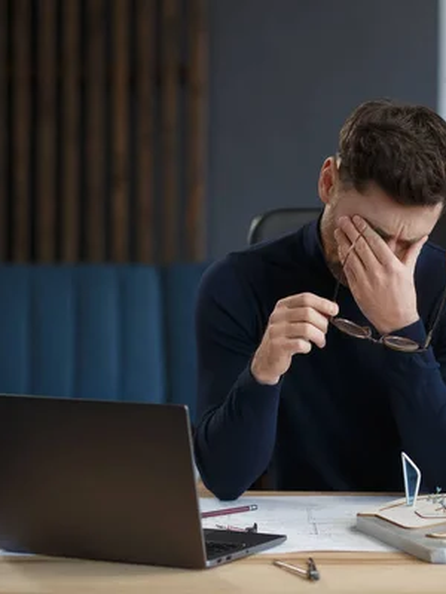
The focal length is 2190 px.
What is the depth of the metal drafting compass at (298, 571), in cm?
271.9
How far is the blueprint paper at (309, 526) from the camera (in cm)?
303.7
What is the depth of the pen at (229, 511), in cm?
309.2
